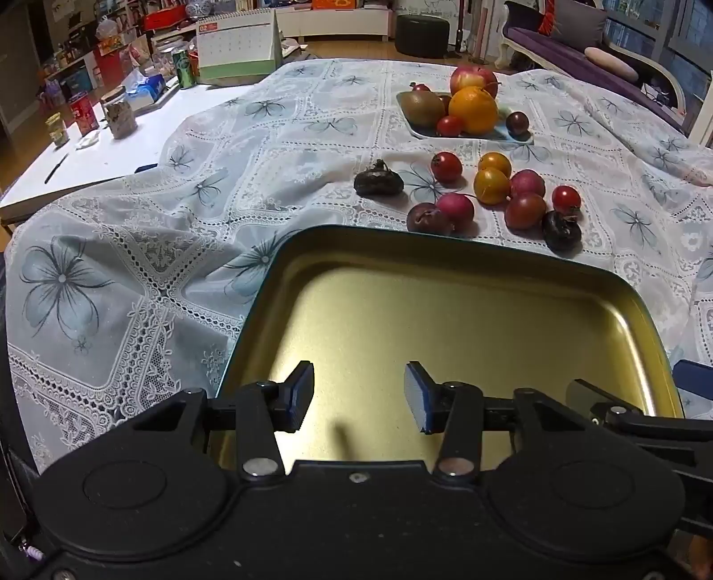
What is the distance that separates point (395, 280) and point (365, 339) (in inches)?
2.23

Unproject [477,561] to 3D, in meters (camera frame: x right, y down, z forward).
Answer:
(0.018, 0.042, 0.036)

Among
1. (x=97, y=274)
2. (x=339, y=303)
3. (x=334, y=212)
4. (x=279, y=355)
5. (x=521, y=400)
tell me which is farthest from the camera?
(x=334, y=212)

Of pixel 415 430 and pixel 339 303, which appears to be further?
pixel 339 303

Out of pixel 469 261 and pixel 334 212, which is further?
pixel 334 212

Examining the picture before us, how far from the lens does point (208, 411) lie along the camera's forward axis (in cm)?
8.5

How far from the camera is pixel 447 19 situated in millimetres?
1926

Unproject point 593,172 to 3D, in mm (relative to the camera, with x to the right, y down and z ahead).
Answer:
(325, -165, 360)

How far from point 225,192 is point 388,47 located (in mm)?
2508

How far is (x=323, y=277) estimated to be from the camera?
0.258 metres

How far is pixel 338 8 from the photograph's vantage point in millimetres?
1959

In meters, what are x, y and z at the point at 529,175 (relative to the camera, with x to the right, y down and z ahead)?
(0.174, -0.119, 0.298)

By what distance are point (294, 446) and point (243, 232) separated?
20.1cm

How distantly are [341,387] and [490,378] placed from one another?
3.99 inches

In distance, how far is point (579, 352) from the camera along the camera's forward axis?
0.721ft

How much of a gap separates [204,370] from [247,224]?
0.512 ft

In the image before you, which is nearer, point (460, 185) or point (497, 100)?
point (460, 185)

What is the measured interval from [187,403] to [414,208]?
0.226 m

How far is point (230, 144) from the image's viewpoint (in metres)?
0.452

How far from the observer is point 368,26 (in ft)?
6.827

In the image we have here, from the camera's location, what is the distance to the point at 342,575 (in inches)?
1.39

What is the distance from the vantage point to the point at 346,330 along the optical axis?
0.756 feet

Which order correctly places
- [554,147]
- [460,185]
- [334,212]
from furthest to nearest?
[554,147]
[460,185]
[334,212]
